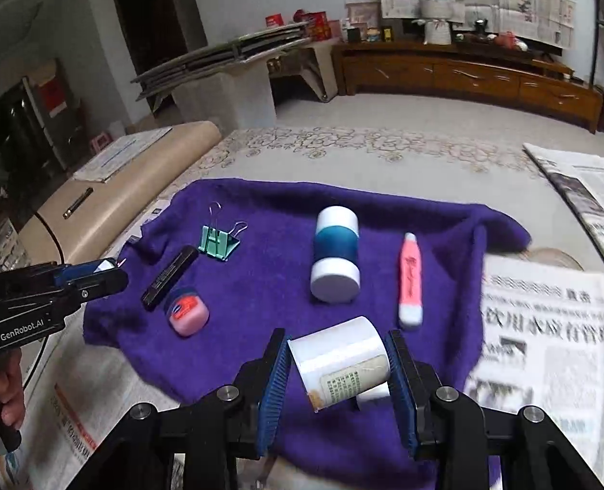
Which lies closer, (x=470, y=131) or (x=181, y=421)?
(x=181, y=421)

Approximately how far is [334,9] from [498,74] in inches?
52.56

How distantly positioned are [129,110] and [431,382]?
391.1 cm

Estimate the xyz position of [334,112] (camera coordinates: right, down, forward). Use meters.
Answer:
(0.182, -0.820, 1.695)

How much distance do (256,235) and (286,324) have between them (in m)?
0.114

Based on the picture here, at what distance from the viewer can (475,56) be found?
4.371ft

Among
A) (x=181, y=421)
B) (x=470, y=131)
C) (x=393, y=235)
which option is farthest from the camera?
(x=470, y=131)

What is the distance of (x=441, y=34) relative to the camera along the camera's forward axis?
1.331 meters

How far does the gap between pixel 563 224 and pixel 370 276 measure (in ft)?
0.739

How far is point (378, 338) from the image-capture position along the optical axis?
0.326 feet

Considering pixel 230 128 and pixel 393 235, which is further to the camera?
pixel 230 128

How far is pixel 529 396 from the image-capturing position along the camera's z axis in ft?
0.431

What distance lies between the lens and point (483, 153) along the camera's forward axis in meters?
0.339

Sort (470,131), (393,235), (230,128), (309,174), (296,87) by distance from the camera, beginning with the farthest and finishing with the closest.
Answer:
(296,87) > (230,128) > (470,131) > (309,174) > (393,235)

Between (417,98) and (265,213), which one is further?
(417,98)

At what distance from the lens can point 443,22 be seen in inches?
50.17

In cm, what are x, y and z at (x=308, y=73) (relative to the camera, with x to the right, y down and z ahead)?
(1.7, -120.5, 182.9)

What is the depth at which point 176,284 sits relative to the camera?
0.280 m

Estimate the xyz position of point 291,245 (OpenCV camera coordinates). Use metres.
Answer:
(-0.010, 0.000, 0.278)

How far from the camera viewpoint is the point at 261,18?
204.6 cm

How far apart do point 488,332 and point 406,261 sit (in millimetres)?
84

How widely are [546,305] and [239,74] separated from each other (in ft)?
4.909

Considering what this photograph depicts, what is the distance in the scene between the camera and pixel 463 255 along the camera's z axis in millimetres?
202
